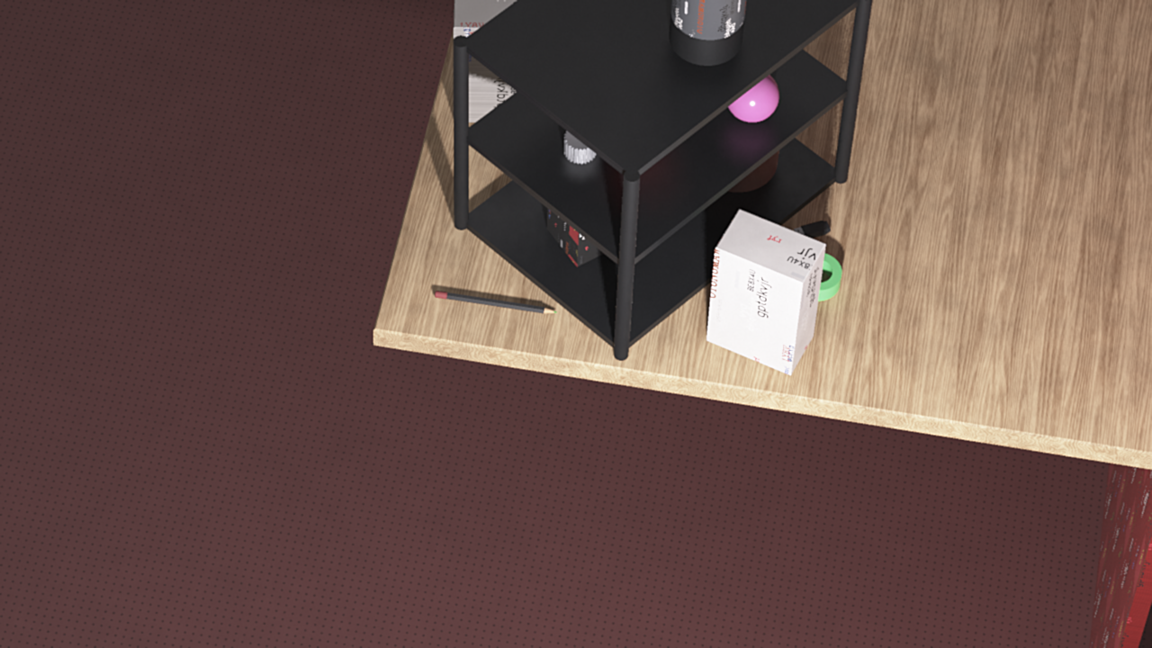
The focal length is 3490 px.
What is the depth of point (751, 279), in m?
3.63
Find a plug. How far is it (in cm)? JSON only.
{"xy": [814, 229], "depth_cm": 382.9}
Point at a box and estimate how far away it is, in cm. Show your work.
Location: (765, 292)
Edge pixels: (713, 271), (815, 312)
Size in the image = √((815 - 713)² + (312 - 271)²) = 110 px
Actual size ≈ 12.2 cm
Depth = focal length · actual size / size in the image = 3490 · 12.2 / 110 = 387.1 cm
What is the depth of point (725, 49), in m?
3.56
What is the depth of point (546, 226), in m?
3.82
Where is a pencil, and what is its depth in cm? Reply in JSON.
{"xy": [492, 302], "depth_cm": 376.2}
